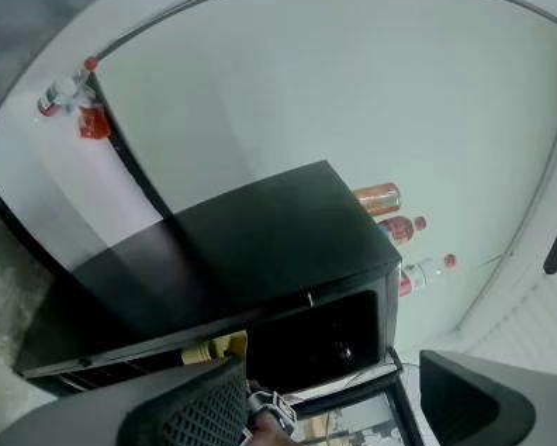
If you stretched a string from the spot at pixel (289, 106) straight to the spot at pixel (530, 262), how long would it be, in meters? Around 2.03m.
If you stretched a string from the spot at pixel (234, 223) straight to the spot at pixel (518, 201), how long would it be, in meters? Around 1.64m.
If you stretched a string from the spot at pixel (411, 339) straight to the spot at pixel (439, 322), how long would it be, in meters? Around 0.39m.
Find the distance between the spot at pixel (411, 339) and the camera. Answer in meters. Roughly 1.88m.
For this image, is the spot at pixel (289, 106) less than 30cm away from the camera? no
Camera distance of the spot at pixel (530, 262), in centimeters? 89cm or so.
